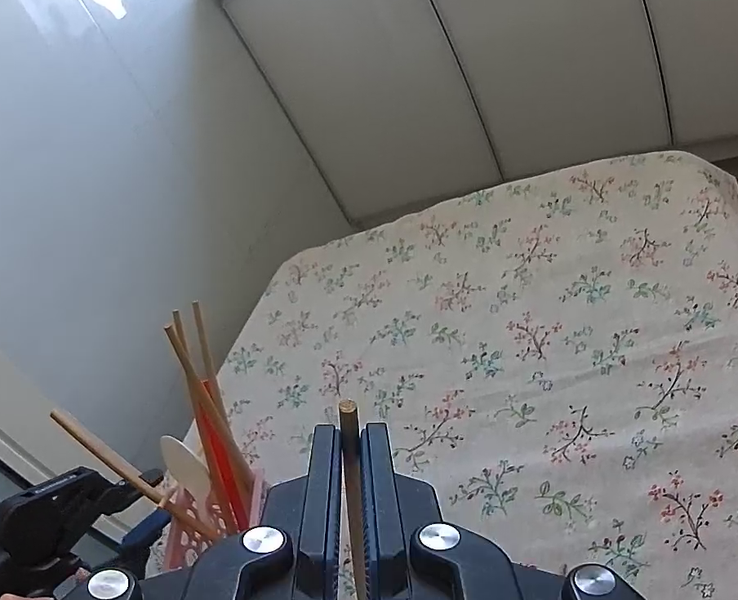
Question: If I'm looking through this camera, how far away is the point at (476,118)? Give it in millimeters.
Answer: Its depth is about 986 mm.

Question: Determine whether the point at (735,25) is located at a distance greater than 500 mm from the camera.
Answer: Yes

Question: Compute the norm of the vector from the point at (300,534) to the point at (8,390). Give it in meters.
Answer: I'd say 0.394 m.

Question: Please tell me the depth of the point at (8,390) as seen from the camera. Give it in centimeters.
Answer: I'd say 34.3 cm.

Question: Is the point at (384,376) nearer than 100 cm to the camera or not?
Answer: Yes

